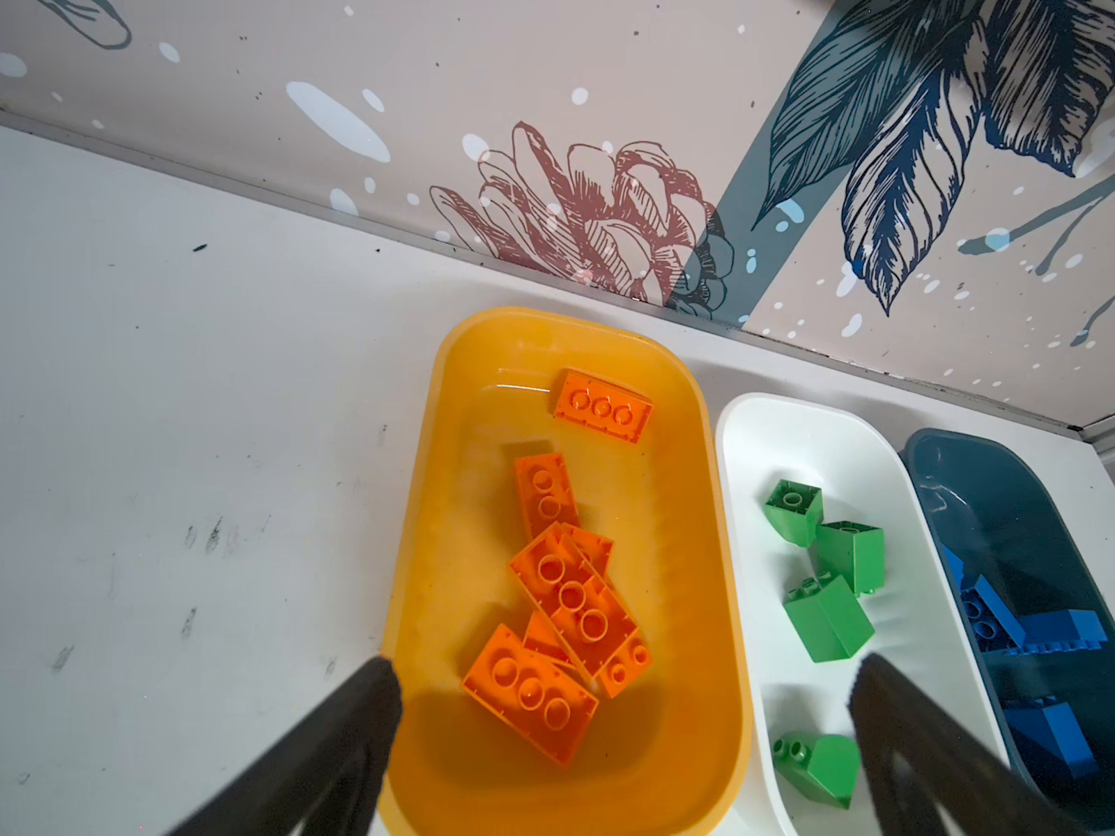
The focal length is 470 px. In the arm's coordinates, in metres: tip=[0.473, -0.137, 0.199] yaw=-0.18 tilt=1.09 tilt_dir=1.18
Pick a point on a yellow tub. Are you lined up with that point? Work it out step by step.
Yellow tub: pixel (655, 773)
Spot straight below the gripper: (483, 718)
Gap right in the picture ≈ 0.086 m
Gap up in the picture ≈ -0.022 m
Picture right, in the arm's axes = (cos(yaw), sin(yaw)) = (cos(-0.18), sin(-0.18)) = (0.984, -0.179)
Picture up, in the arm's axes = (-sin(yaw), cos(yaw)) = (0.179, 0.984)
Move = gap right · picture right + gap up · picture up = 0.086 · (0.984, -0.179) + (-0.022) · (0.179, 0.984) = (0.081, -0.037) m
Target = tip + move = (0.473, -0.137) + (0.081, -0.037) = (0.554, -0.174) m
Length of the move = √(0.081² + (-0.037)²) = 0.089 m
Lined up (within 0.02 m)? 0.089 ≥ 0.02, so no
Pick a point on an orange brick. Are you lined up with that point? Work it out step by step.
Orange brick: pixel (594, 405)
Spot straight below the gripper: (483, 718)
Gap right in the picture ≈ 0.045 m
Gap up in the picture ≈ 0.170 m
Picture right, in the arm's axes = (cos(yaw), sin(yaw)) = (cos(-0.18), sin(-0.18)) = (0.984, -0.179)
Picture up, in the arm's axes = (-sin(yaw), cos(yaw)) = (0.179, 0.984)
Move = gap right · picture right + gap up · picture up = 0.045 · (0.984, -0.179) + 0.170 · (0.179, 0.984) = (0.075, 0.159) m
Target = tip + move = (0.473, -0.137) + (0.075, 0.159) = (0.548, 0.022) m
Length of the move = √(0.075² + 0.159²) = 0.176 m
Lined up (within 0.02 m)? 0.176 ≥ 0.02, so no
